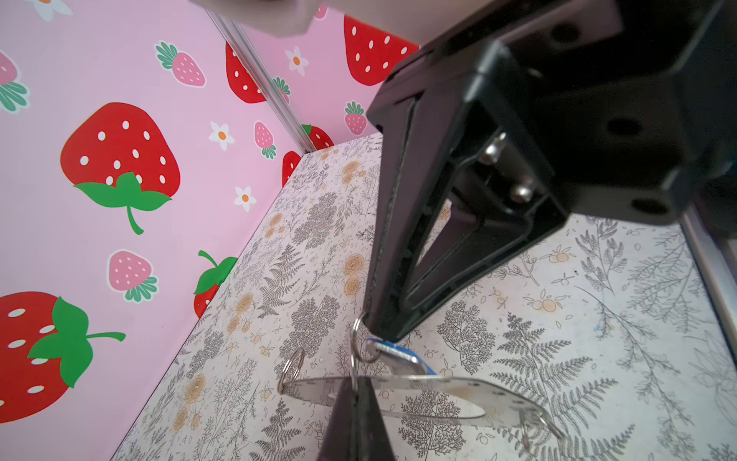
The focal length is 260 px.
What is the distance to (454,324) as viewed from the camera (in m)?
0.30

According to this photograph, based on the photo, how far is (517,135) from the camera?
0.07 metres

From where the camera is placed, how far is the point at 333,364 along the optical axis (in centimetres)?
33.7

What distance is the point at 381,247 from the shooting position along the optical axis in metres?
0.09

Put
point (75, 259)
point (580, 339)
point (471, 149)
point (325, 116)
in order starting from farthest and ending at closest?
point (325, 116)
point (75, 259)
point (580, 339)
point (471, 149)

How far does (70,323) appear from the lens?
41.8 cm

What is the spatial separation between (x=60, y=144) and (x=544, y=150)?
2.126ft

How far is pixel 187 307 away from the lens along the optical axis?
1.838ft

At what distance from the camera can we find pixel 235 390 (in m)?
0.39

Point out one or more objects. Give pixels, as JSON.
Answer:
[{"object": "key", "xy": [398, 354]}]

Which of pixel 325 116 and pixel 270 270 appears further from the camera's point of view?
pixel 325 116

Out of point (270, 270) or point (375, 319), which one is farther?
point (270, 270)

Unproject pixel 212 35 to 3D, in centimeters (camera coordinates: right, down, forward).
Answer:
(-34.9, -46.7, 62.2)

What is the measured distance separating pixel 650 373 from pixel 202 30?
2.977ft

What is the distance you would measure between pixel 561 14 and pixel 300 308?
16.50 inches

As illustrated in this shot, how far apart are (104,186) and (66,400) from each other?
334 mm

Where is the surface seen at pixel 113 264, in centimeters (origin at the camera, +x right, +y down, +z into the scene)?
(-44.0, 3.7, 46.5)

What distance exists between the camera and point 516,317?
0.27 metres
